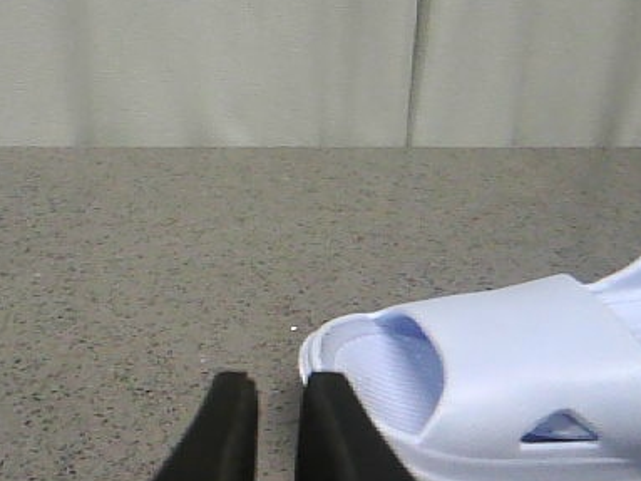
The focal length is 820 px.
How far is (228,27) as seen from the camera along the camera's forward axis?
23.11 inches

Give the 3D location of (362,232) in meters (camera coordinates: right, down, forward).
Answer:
(0.026, -0.005, 0.516)

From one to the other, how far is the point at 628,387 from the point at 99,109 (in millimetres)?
422

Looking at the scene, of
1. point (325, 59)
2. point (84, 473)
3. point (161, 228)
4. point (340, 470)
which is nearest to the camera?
point (340, 470)

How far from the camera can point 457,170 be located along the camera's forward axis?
0.628 meters

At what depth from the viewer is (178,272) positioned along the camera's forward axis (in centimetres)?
44.4

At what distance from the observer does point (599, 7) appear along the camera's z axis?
2.189ft

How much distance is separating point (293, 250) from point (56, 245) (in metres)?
0.135

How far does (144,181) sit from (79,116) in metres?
0.088

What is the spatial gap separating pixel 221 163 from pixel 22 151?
14.0 centimetres

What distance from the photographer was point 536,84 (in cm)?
68.4

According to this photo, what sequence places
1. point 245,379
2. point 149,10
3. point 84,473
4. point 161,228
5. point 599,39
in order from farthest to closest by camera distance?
point 599,39 → point 149,10 → point 161,228 → point 84,473 → point 245,379

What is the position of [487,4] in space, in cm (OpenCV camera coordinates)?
(12.7, -18.0, 62.9)

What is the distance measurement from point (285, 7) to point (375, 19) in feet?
0.230

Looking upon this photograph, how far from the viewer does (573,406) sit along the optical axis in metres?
0.301

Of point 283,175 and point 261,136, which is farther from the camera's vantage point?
point 261,136

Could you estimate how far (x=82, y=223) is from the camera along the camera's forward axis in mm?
483

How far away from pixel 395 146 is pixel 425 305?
1.103 feet

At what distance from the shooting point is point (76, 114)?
1.927ft

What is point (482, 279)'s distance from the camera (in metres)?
0.477

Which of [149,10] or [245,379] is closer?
[245,379]

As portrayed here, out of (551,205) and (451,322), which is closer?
(451,322)

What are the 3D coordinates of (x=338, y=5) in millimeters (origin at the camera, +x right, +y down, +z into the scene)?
(14, -172, 599)
